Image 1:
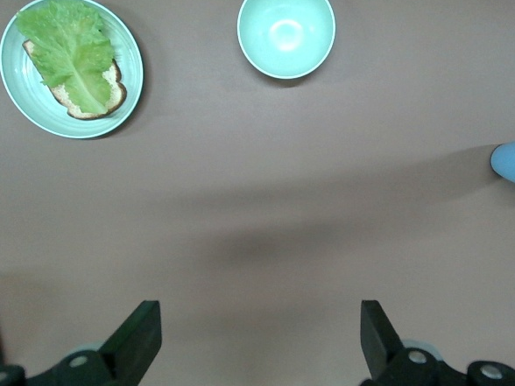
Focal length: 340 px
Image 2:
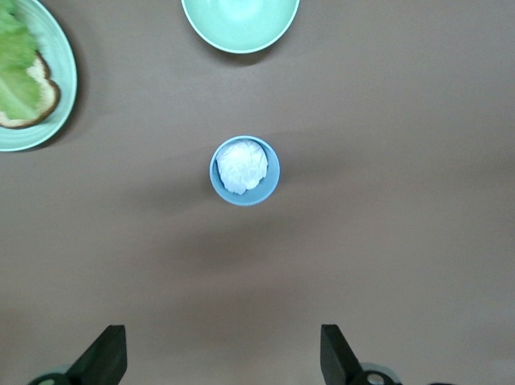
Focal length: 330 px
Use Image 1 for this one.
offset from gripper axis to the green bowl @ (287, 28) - Right by 1.7 centimeters; up by 25.7 centimeters
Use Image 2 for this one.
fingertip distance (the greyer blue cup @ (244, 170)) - 27.7 centimeters
